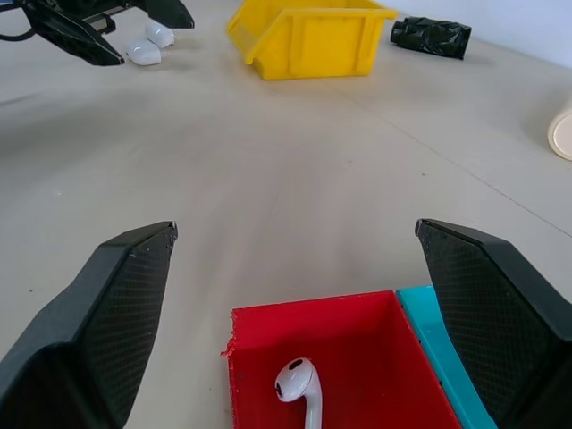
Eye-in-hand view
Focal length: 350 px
the spot at (332, 168) depth value - 0.294 m
the spot at (392, 324) camera distance - 0.156 m
the spot at (330, 315) depth - 0.157 m
the spot at (365, 316) observed depth - 0.162 m
the spot at (199, 191) depth - 0.256 m
the spot at (473, 318) range from camera - 0.075 m
the spot at (316, 381) distance to camera - 0.145 m
dist the spot at (330, 315) to the spot at (392, 324) - 0.028 m
